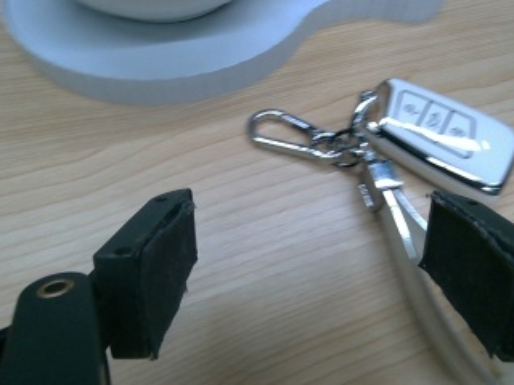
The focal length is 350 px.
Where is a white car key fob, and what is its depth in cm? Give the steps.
Position in the image: (442, 138)
Edges: (373, 110), (510, 171)
Span in the image = sqrt((510 - 373)^2 + (171 - 110)^2) = 150 px
True span: about 6.0 cm
Distance = focal length * true span / span in the image = 350 * 6.0 / 150 = 14.0 cm
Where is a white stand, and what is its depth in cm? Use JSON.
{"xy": [129, 61], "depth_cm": 16.2}
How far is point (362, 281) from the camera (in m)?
0.129
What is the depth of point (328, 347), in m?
0.116
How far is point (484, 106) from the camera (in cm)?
17.9
